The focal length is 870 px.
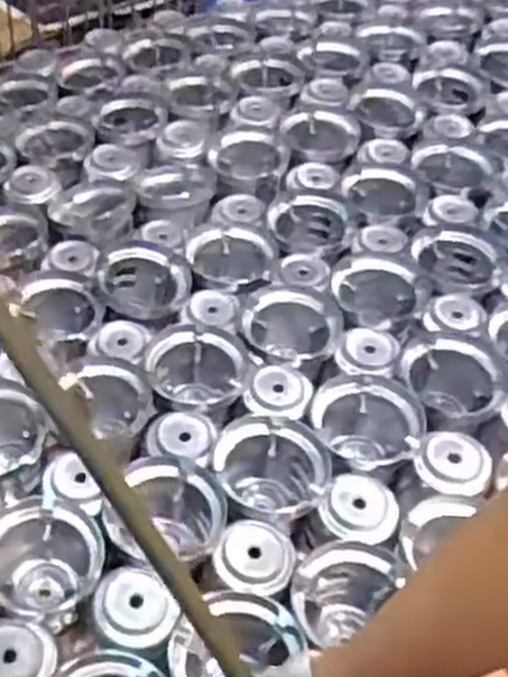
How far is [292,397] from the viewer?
2.454 feet

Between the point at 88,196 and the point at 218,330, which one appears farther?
the point at 88,196

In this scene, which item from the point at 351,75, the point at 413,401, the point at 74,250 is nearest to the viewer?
the point at 413,401

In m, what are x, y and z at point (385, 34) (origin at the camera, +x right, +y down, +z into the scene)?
(0.167, -0.392, 1.137)

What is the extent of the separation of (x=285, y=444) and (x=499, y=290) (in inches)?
10.55

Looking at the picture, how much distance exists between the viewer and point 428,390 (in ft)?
2.642

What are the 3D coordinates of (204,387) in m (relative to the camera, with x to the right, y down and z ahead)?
(-0.047, 0.045, 0.818)

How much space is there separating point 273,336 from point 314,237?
0.153 meters

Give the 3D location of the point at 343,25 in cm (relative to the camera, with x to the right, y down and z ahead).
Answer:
(11.5, -40.9, 114.6)

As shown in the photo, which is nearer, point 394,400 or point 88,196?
point 394,400

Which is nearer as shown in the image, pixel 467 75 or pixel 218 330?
pixel 218 330

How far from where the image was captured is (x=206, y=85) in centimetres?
103.0

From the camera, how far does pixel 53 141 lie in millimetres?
968

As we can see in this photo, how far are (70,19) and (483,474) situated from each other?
103.7cm

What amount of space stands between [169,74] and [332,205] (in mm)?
286

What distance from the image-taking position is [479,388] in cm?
78.9

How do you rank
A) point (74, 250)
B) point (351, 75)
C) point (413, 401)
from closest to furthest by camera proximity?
point (413, 401)
point (74, 250)
point (351, 75)

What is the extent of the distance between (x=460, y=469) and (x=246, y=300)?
0.239 metres

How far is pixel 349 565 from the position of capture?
66.9 cm

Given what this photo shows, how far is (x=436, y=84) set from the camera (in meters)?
1.061

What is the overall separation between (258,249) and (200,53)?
1.126 ft

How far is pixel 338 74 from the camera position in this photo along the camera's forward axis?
1.046 metres

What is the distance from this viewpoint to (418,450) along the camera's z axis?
73.1 centimetres
